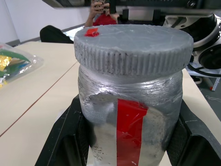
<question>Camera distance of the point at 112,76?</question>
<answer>about 2.1 inches</answer>
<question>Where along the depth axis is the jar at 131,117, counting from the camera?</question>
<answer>about 2.2 inches</answer>
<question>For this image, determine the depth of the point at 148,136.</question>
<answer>about 2.4 inches</answer>
